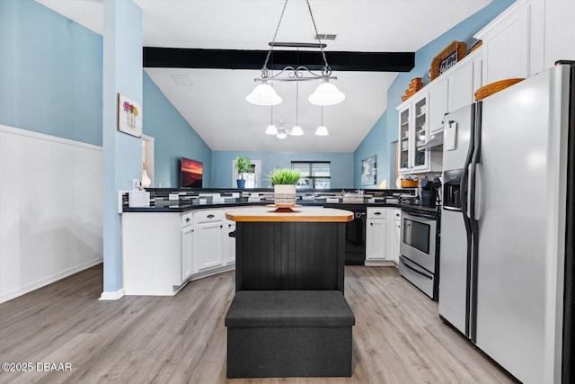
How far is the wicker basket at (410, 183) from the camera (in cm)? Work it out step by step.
Opposite edges: (400, 183), (418, 183)
Physical size ≈ 28.6 cm
Size in pixels = 418 − 400 = 18 px
Focal length ≈ 300 px
Distance = focal length × physical size ÷ size in pixels = 300 × 28.6 ÷ 18 = 476.7 cm
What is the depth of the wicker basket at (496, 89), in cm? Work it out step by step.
Opposite edges: (474, 100), (523, 77)
Physical size ≈ 36.2 cm
Size in pixels = √((523 − 474)² + (100 − 77)²) = 54 px
Distance = focal length × physical size ÷ size in pixels = 300 × 36.2 ÷ 54 = 201.1 cm
